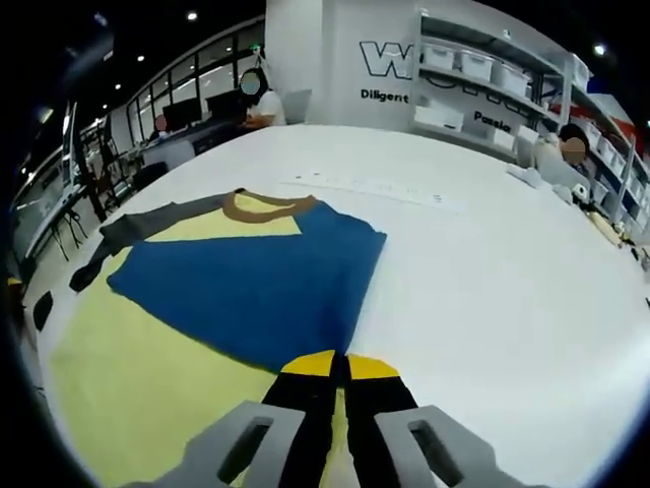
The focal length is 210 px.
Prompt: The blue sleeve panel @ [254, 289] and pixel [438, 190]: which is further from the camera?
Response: Pixel [438, 190].

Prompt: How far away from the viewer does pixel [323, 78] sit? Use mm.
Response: Roughly 1739 mm.

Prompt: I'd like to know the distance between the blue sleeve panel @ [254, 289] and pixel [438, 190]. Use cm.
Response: Roughly 31.5 cm.

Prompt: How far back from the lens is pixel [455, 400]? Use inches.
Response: Roughly 4.0 in.

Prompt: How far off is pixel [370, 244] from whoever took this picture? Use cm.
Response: Roughly 20.2 cm.

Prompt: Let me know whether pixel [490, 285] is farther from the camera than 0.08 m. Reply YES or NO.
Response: YES.

